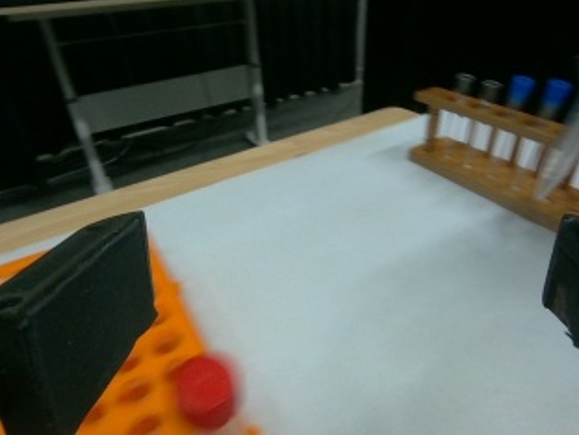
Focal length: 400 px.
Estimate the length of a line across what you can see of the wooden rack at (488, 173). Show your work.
Actual size ≈ 9.1 cm
Opposite edges: (520, 214), (547, 121)
Apparent size = √((547 − 520)² + (214 − 121)²) = 97 px
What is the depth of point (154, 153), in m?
1.953
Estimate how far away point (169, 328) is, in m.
0.232
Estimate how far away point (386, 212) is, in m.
0.409
